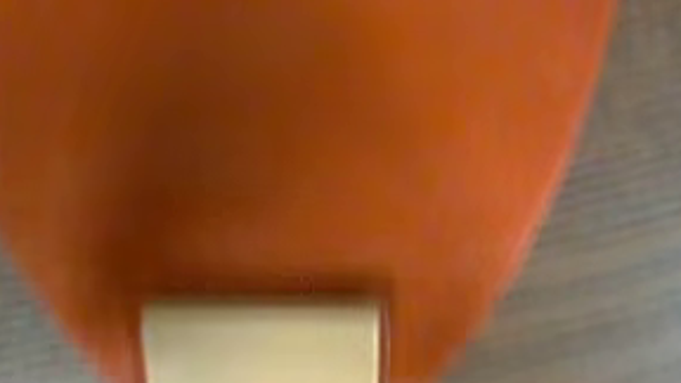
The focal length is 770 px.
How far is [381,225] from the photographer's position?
113mm

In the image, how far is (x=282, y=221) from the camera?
0.368 ft

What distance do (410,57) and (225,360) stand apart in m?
0.051

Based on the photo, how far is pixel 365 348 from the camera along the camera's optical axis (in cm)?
11.1

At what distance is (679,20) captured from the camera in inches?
4.41

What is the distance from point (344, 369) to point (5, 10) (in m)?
0.070

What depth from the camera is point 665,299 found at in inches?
4.76

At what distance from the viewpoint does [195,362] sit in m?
0.111

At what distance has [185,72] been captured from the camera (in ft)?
0.361

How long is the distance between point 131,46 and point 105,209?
2.4cm

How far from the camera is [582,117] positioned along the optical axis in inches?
4.41

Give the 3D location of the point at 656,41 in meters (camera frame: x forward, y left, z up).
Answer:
(0.113, -0.045, 0.021)

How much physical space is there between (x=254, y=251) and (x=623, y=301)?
5.9 centimetres

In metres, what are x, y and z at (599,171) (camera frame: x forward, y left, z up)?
(0.117, -0.039, 0.003)

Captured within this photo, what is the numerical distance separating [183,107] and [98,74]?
1.3 centimetres

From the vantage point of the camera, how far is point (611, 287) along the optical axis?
0.121m

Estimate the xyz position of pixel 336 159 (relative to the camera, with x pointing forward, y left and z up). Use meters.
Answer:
(0.111, 0.001, 0.004)

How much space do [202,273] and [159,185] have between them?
0.047 ft
